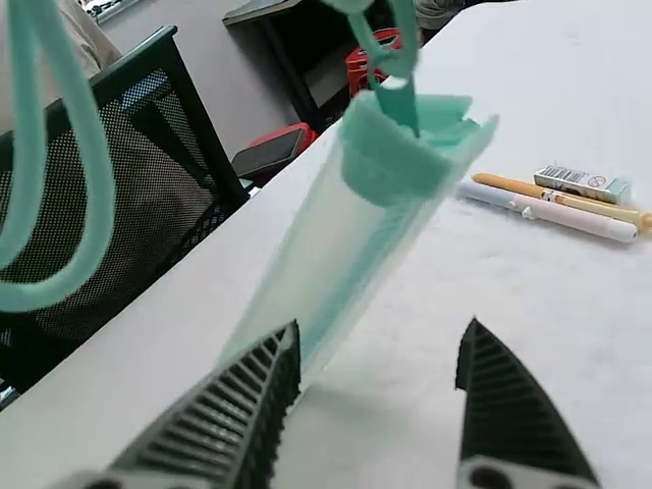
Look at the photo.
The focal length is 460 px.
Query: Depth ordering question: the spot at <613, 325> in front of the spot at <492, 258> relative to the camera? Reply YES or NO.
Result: YES.
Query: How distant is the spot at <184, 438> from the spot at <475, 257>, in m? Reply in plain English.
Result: The spot at <184, 438> lies at a distance from the spot at <475, 257> of about 0.241 meters.
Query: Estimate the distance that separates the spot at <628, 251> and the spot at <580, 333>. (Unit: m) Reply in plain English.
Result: The distance of the spot at <628, 251> from the spot at <580, 333> is about 0.056 meters.
